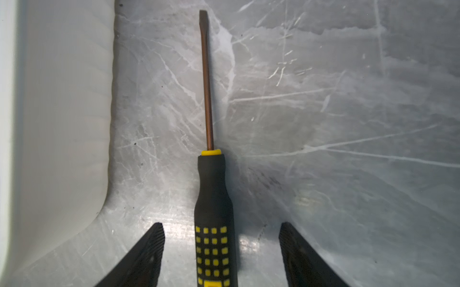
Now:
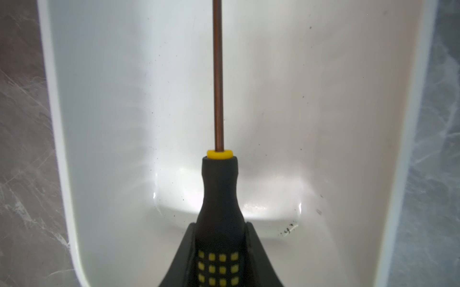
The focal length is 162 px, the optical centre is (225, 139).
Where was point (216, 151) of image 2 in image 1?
moved
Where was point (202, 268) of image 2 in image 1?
on the gripper
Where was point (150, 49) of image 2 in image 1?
out of view
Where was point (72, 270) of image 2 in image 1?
out of view
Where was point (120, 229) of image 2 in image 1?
out of view
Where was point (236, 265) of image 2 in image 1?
on the gripper
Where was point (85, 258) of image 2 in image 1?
out of view
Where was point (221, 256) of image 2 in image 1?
on the gripper
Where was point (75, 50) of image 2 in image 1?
out of view
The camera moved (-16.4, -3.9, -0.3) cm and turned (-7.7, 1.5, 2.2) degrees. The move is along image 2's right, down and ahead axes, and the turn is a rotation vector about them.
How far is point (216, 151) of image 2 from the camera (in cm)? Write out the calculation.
Match in image 1: it moved, so can't triangulate
Depth ≈ 8.5 cm
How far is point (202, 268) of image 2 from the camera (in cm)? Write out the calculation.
Match in image 1: it moves with the camera, so can't triangulate
Depth ≈ 6.3 cm
